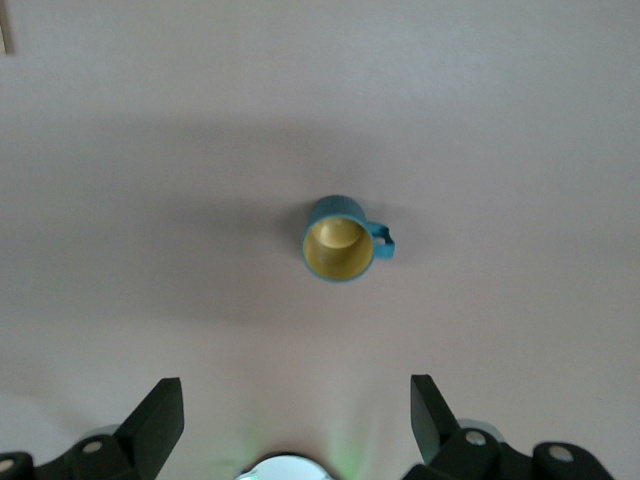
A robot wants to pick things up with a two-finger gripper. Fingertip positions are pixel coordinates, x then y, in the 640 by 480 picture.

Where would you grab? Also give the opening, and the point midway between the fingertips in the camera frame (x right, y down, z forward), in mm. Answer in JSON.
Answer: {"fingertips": [[353, 231], [371, 204]], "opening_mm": 40, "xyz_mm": [48, -28, 465]}

